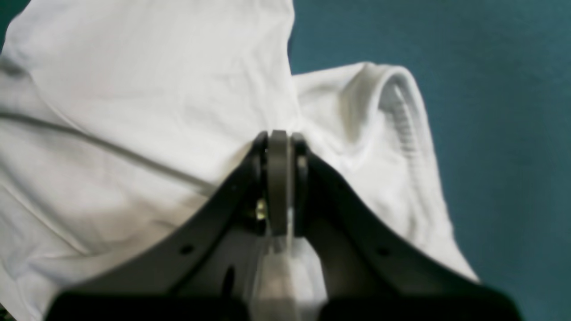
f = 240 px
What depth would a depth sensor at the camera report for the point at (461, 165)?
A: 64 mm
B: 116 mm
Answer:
B: 116 mm
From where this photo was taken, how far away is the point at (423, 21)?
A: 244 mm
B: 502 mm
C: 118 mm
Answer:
C: 118 mm
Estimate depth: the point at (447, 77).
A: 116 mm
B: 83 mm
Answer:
A: 116 mm
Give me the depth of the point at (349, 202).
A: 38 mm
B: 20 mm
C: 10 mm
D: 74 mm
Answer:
D: 74 mm
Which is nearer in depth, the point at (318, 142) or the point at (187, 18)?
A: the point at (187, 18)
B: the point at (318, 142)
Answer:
B: the point at (318, 142)
